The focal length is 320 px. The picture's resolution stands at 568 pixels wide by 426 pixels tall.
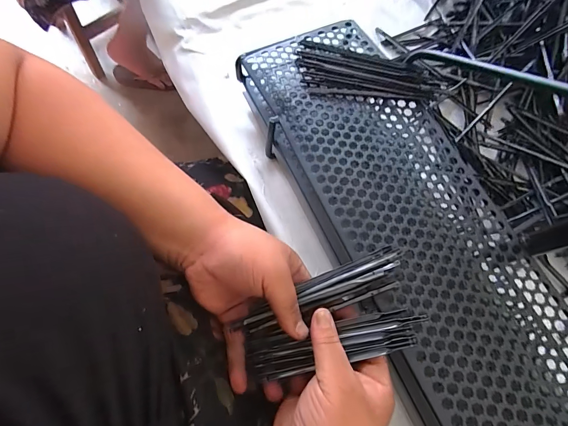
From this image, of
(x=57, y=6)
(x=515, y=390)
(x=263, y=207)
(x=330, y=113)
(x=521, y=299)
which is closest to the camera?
(x=515, y=390)

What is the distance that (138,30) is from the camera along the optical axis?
98.5 centimetres

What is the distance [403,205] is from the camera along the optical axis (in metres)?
0.291

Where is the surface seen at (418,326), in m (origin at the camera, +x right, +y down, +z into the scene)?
(0.108, 0.091, 0.258)

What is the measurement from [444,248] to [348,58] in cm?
21.6

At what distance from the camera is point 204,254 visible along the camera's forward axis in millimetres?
250

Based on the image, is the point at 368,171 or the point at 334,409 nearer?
the point at 334,409

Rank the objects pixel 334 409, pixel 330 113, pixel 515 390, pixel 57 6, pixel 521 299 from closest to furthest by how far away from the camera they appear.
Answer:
1. pixel 334 409
2. pixel 515 390
3. pixel 521 299
4. pixel 330 113
5. pixel 57 6

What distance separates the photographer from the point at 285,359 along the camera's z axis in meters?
0.261

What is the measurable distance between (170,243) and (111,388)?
0.375 feet

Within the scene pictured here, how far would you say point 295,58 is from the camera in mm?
353

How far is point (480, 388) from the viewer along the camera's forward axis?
0.793 feet

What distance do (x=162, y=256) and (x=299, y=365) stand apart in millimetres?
140

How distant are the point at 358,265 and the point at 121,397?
0.188 meters

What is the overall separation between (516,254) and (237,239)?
239 millimetres

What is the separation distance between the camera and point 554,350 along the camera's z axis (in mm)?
254

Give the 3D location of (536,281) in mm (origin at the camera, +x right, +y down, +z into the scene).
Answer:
(213, 58, 272)

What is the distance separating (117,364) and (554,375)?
30.7 centimetres

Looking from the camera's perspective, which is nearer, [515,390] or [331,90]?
[515,390]

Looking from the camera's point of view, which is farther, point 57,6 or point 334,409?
point 57,6

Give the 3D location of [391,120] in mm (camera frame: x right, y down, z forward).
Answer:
(108, -93, 326)

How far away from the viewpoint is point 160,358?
0.207m

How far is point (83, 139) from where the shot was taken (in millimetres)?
259
